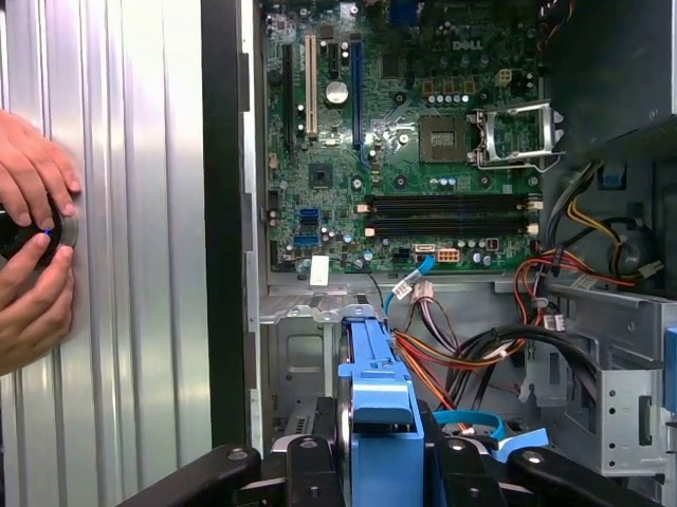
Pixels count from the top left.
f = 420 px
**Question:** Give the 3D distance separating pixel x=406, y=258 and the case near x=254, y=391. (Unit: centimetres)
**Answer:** 19.3 cm.

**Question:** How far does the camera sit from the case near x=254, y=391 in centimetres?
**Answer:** 23.2 cm.

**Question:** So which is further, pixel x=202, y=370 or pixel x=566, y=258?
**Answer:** Pixel x=202, y=370.

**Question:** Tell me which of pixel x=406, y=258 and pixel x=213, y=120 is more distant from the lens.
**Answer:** Pixel x=406, y=258.

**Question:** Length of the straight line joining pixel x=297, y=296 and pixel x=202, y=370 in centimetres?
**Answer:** 12.9 cm.

